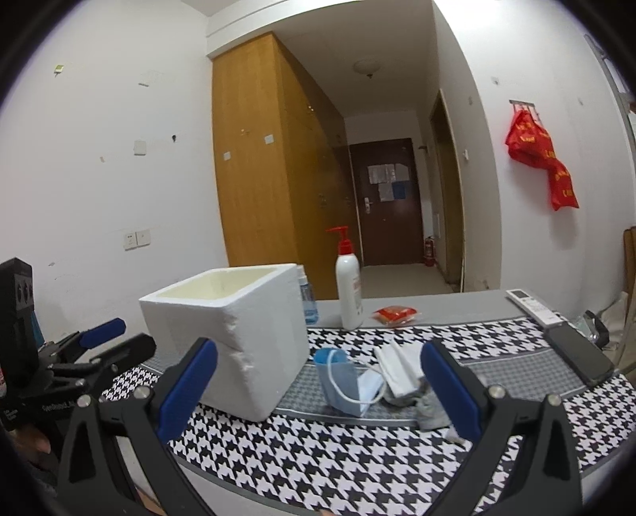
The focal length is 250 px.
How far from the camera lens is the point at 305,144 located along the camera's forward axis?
1784 millimetres

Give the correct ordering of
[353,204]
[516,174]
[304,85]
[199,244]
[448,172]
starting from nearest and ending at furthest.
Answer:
[516,174] < [199,244] < [304,85] < [448,172] < [353,204]

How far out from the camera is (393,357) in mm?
307

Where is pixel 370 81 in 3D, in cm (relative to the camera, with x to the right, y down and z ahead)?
(62.1, -227.9, 222.9)

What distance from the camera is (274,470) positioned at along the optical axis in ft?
0.589

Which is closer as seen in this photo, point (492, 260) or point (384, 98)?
point (492, 260)

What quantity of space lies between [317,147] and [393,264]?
240.7 centimetres

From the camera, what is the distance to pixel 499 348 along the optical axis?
297 millimetres

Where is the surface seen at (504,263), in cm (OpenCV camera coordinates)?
(105.1, -3.7, 108.3)

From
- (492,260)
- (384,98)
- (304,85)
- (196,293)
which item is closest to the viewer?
(196,293)

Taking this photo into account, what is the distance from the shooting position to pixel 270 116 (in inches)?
54.50

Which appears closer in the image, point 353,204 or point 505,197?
point 505,197

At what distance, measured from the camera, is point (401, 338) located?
15.90 inches

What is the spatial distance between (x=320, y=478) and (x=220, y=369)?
160 mm

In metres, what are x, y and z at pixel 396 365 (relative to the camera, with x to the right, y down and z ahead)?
(0.102, 0.125, 0.291)

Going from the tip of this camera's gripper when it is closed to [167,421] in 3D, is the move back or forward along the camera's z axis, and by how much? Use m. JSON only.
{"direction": "back", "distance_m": 0.071}

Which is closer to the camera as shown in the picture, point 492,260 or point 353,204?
point 492,260

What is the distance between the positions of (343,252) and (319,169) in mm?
1872

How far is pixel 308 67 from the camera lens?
187.4 centimetres

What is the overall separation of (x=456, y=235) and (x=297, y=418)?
2.773m

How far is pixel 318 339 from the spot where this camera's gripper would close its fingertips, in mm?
336

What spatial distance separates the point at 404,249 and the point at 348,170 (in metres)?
1.534

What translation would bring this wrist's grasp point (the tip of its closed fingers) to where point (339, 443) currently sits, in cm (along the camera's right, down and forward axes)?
(2.1, 14.7, 8.1)

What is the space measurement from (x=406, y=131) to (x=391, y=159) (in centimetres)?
55.9

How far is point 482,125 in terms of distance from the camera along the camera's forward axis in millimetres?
995

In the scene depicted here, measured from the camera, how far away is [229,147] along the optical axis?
1.527m

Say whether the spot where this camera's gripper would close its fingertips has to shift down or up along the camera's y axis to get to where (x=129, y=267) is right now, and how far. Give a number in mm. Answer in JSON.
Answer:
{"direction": "up", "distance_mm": 52}
